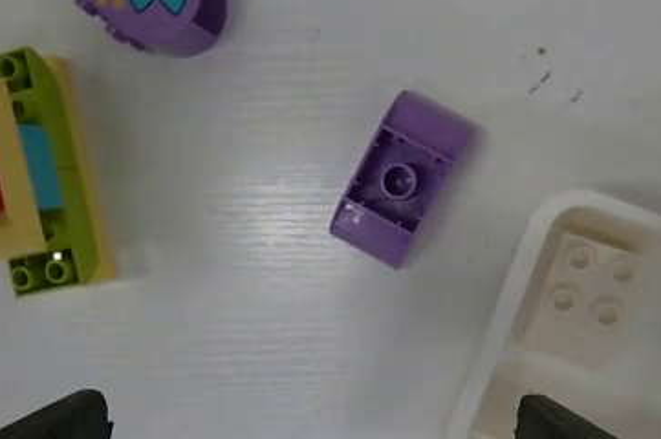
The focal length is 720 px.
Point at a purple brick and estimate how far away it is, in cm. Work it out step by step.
Position in the image: (420, 139)
Opposite edges: (363, 249), (440, 106)
Span in pixels = √((440 − 363)² + (249 − 106)²) = 162 px
Actual span ≈ 6.1 cm
Distance = focal length × actual span / span in pixels = 720 × 6.1 / 162 = 27.1 cm
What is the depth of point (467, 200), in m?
0.284
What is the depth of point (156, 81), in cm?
29.7
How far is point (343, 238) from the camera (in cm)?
28.3
